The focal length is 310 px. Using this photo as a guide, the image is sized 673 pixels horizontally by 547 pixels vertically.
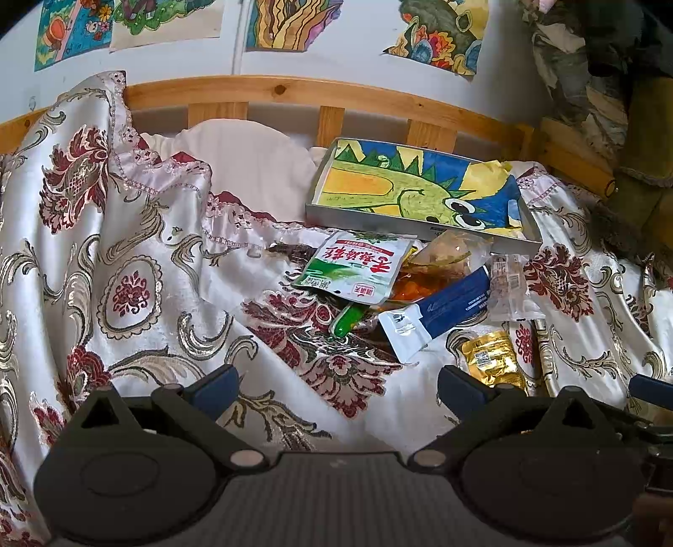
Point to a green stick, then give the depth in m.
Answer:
[347,320], 0.285 m

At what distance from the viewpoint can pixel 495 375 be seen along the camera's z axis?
0.237 metres

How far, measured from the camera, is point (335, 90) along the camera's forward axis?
1.658 feet

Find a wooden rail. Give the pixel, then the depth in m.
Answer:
[295,91], 0.494 m

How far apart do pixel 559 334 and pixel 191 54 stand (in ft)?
2.558

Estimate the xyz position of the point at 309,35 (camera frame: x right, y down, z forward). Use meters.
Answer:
(-0.060, -0.522, 0.473)

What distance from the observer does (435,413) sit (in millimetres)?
216

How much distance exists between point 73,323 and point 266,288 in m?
0.193

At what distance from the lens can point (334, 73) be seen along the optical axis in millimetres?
538

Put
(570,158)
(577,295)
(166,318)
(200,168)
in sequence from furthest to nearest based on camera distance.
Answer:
(570,158), (200,168), (577,295), (166,318)

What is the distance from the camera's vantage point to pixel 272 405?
159 millimetres

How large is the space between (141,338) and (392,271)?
23.7cm

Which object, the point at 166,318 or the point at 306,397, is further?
the point at 166,318

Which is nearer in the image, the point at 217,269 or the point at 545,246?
the point at 217,269

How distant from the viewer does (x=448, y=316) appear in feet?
0.921

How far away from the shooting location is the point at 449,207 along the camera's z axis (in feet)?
1.590

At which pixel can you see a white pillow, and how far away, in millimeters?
[248,168], 465 millimeters

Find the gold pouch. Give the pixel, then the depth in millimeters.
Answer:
(492,358), 246 millimeters

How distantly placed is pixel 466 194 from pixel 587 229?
0.778ft

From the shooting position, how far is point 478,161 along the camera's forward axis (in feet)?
1.797

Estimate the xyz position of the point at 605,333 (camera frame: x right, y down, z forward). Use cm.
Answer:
(32.8, 5.0, 27.8)
